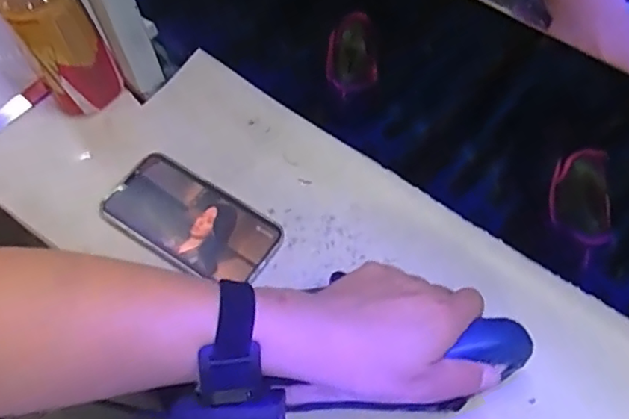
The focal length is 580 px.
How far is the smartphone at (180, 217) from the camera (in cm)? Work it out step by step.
Edges: (120, 182), (260, 269)
Actual span parallel to the image plane ≈ 15.2 cm
Span in the image = sqrt((260 - 120)^2 + (269 - 182)^2) = 165 px
Distance from the camera = focal length * actual span / span in the image = 580 * 15.2 / 165 = 53.4 cm
